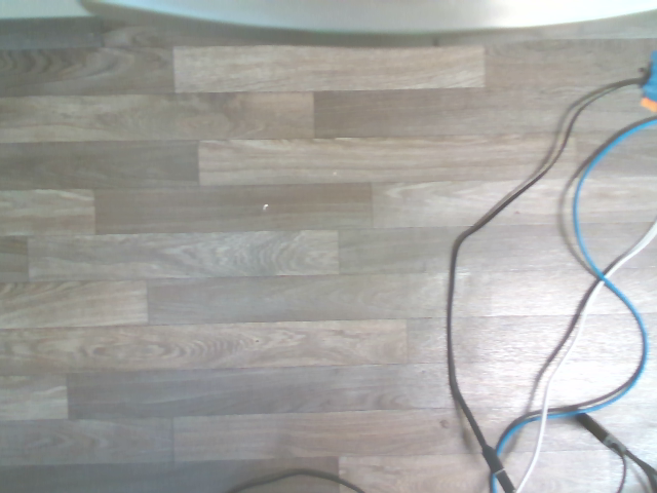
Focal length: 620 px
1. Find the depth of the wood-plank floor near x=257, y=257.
About 35.5 in.
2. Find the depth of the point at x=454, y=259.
About 35.7 in.
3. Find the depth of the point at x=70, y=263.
About 35.4 in.
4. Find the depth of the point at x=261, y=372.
About 35.7 in.
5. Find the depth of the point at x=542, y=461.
About 36.1 in.
